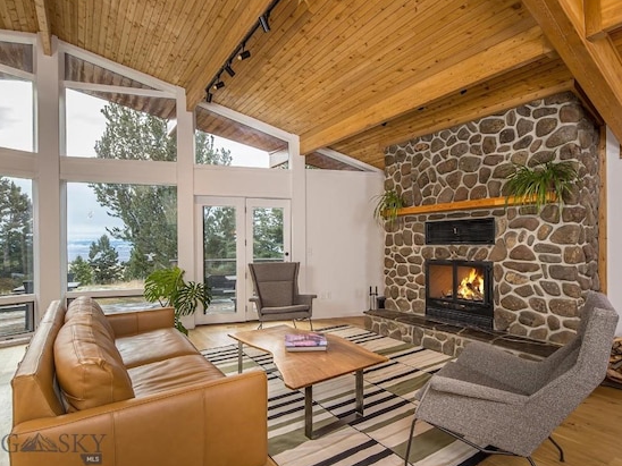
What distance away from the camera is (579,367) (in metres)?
1.72

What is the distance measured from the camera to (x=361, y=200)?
21.2 feet

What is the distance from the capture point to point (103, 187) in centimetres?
537

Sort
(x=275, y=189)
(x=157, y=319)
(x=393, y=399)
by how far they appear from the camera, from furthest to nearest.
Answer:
1. (x=275, y=189)
2. (x=157, y=319)
3. (x=393, y=399)

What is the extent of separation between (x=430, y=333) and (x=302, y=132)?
362cm

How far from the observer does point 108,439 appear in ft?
4.81

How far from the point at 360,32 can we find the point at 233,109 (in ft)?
9.89

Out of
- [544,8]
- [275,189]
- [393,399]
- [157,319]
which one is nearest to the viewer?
[544,8]

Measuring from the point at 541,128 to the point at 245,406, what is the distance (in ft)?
12.4

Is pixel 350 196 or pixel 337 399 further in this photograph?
pixel 350 196

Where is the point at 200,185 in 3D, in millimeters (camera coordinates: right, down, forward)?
(-1641, -712, 5678)

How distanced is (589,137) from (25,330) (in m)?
6.95

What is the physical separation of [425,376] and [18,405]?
2952mm

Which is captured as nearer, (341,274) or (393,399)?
(393,399)

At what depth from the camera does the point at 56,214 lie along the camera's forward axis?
16.4 feet

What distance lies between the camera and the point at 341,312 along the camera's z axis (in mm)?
6282

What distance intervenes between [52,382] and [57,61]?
5.01 m

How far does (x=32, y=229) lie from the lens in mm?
5014

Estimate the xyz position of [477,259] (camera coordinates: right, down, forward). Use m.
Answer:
(1.94, 0.30, 4.24)

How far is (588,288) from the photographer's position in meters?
3.52

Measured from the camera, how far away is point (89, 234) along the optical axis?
17.4 feet

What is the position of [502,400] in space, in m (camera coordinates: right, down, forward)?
(0.94, 0.82, 1.78)

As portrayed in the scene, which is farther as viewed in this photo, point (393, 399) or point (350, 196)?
point (350, 196)
